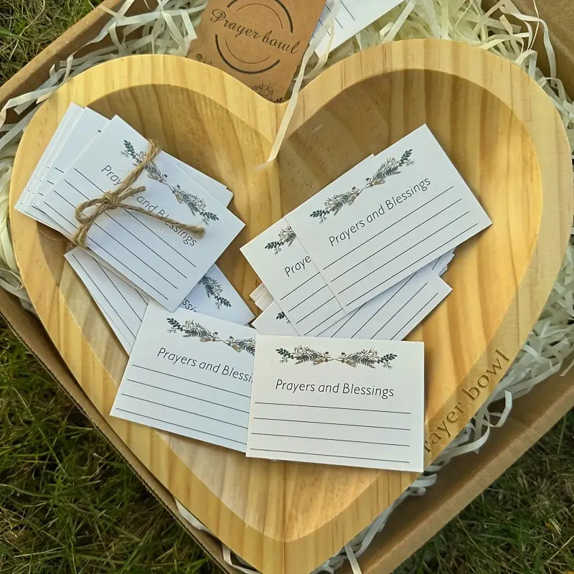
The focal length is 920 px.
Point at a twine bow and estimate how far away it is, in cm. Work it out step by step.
Pixel: (120, 201)
Opposite edges: (76, 217), (201, 226)
Size in the image = √((201 − 76)² + (226 − 217)²) = 125 px
Physical size ≈ 5.8 cm
Distance from the camera = focal length × physical size ÷ size in the image = 920 × 5.8 ÷ 125 = 42.7 cm
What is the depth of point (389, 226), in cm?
44.3
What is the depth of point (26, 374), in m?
0.53
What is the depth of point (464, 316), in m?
0.44
